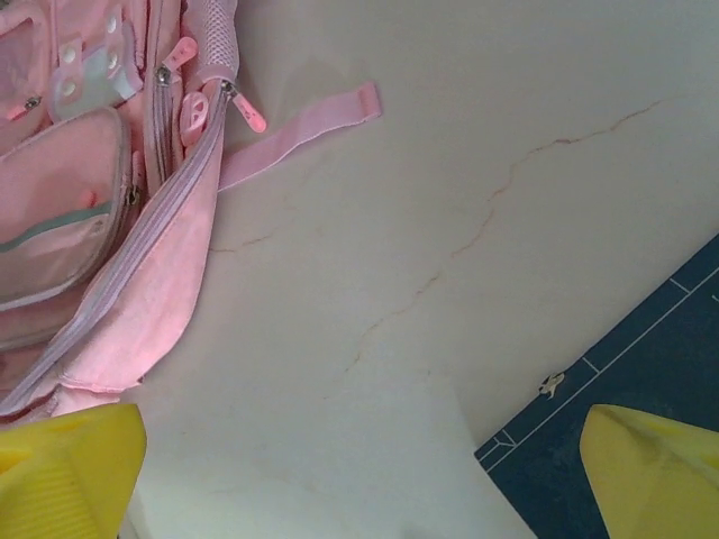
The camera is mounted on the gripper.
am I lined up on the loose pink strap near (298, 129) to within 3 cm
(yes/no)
no
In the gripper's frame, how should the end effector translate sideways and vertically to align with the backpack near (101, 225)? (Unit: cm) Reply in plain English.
The in-plane displacement from the gripper axis to the backpack near (101, 225) amounts to 18.2 cm to the left and 3.6 cm down.
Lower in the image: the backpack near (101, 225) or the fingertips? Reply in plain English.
The fingertips are lower in the image.
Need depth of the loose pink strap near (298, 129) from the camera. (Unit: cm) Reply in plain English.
Around 30.8 cm.
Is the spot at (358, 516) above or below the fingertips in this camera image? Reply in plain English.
In the camera image, the spot at (358, 516) is below the fingertips.
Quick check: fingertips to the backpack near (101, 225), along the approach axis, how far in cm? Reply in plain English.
Approx. 21.5 cm.
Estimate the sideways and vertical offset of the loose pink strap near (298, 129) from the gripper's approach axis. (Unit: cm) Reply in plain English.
The gripper should go 4.5 cm to the left and 2.2 cm up.
